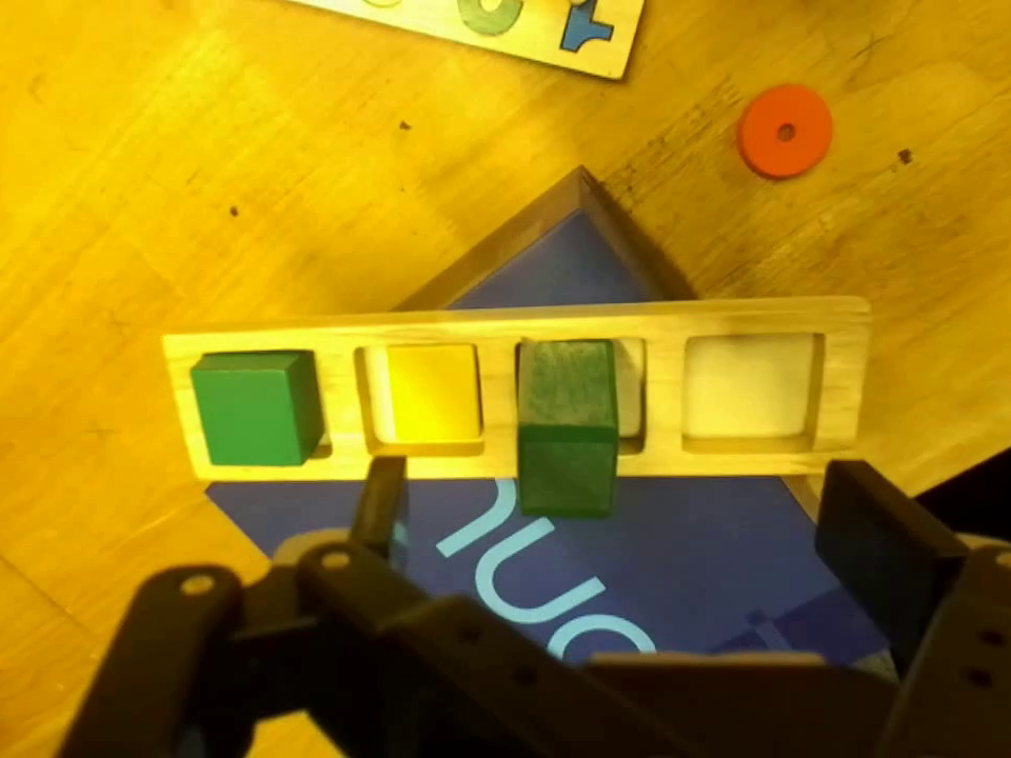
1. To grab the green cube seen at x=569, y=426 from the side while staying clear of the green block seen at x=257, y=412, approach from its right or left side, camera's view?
right
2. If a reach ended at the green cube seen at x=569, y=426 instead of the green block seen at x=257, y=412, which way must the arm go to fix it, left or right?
left
